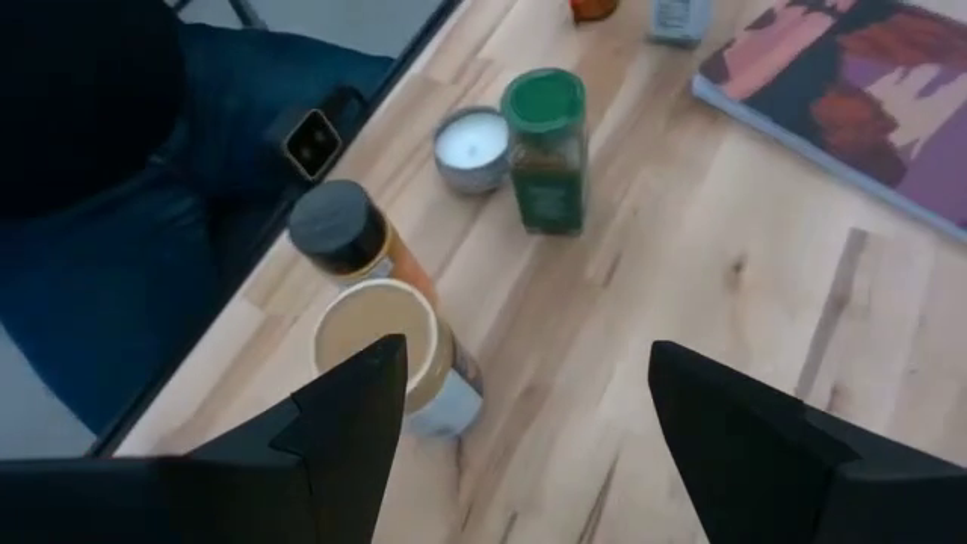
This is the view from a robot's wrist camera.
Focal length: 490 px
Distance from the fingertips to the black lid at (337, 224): 15.9 cm.
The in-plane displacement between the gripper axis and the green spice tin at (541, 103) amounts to 1.8 cm right and 5.1 cm up.
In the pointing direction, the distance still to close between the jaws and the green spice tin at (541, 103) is 17.1 cm.
